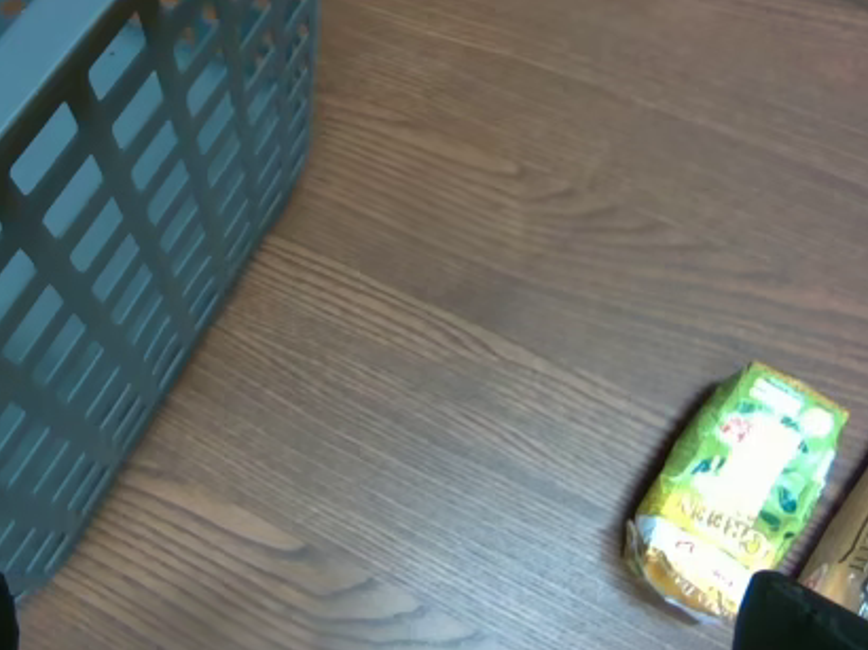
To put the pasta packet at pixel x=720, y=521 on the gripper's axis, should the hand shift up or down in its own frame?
down
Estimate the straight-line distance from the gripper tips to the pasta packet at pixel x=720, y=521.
0.312 meters
